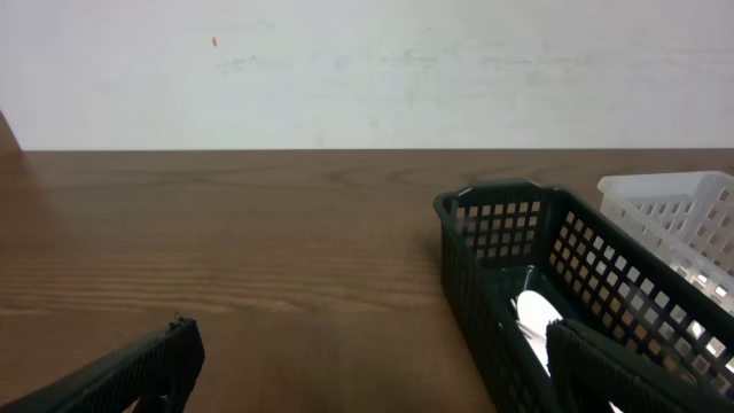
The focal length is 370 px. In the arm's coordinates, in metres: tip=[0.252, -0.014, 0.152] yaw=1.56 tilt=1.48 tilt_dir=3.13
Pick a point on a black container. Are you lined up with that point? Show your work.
Black container: pixel (529, 240)
Spot straight below the gripper: below the image
Offset right in the image ≈ 0.155 m
Offset up in the image ≈ 0.222 m
Image right, in the arm's axes = (cos(yaw), sin(yaw)) = (cos(1.56), sin(1.56)) = (0.011, 1.000)
Image up, in the arm's axes = (-sin(yaw), cos(yaw)) = (-1.000, 0.011)
Move = offset right * image right + offset up * image up = 0.155 * (0.011, 1.000) + 0.222 * (-1.000, 0.011) = (-0.220, 0.157) m
Goal = tip + move = (0.252, -0.014) + (-0.220, 0.157) = (0.032, 0.143) m
Length of the move = sqrt((-0.220)^2 + 0.157^2) = 0.270 m
Lined up (within 0.02 m)? 0.270 >= 0.02, so no
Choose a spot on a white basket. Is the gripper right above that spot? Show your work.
White basket: pixel (671, 208)
Spot straight below the gripper: below the image
Offset right in the image ≈ 0.293 m
Offset up in the image ≈ 0.240 m
Image right, in the arm's axes = (cos(yaw), sin(yaw)) = (cos(1.56), sin(1.56)) = (0.011, 1.000)
Image up, in the arm's axes = (-sin(yaw), cos(yaw)) = (-1.000, 0.011)
Move = offset right * image right + offset up * image up = 0.293 * (0.011, 1.000) + 0.240 * (-1.000, 0.011) = (-0.237, 0.296) m
Goal = tip + move = (0.252, -0.014) + (-0.237, 0.296) = (0.015, 0.282) m
Length of the move = sqrt((-0.237)^2 + 0.296^2) = 0.379 m
Lined up (within 0.02 m)? 0.379 >= 0.02, so no
